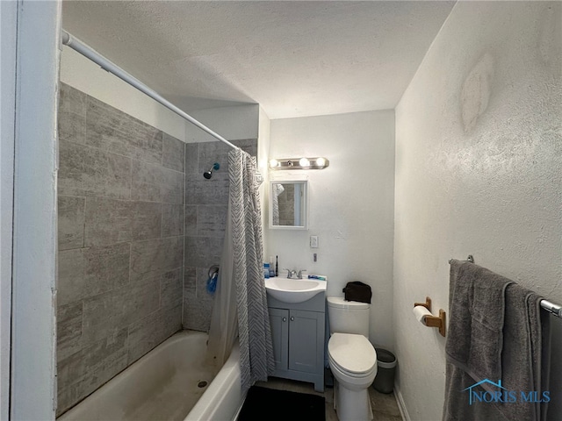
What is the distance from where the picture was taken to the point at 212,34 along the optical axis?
1.19 metres

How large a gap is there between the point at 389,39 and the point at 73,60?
1692 mm

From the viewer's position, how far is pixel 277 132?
2.26 metres

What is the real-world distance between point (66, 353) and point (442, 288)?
1.94m

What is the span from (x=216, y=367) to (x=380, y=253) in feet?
5.56

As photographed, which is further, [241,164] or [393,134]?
[393,134]

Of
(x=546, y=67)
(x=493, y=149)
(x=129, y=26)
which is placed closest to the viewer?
(x=546, y=67)

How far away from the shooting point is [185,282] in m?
2.03

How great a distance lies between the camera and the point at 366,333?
189 centimetres

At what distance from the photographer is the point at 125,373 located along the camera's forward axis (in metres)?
1.45

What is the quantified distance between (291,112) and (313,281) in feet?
5.20

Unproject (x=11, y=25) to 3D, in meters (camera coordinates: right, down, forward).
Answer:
(-0.34, -0.23, 0.28)

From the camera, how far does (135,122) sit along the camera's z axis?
1552mm

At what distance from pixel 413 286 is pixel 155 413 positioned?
1924 millimetres

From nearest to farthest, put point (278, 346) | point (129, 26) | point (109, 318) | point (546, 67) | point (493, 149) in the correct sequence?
1. point (546, 67)
2. point (493, 149)
3. point (129, 26)
4. point (109, 318)
5. point (278, 346)

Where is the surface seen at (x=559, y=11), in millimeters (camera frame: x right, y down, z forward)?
(698, -498, 555)

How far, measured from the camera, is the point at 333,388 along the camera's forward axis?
1816mm

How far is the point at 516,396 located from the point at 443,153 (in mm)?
966

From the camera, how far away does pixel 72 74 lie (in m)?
1.16

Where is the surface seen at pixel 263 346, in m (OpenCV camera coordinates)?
(-0.13, 1.04, 1.70)

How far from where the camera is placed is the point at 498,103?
0.75 meters

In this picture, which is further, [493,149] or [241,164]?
[241,164]

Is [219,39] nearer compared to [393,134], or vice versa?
[219,39]
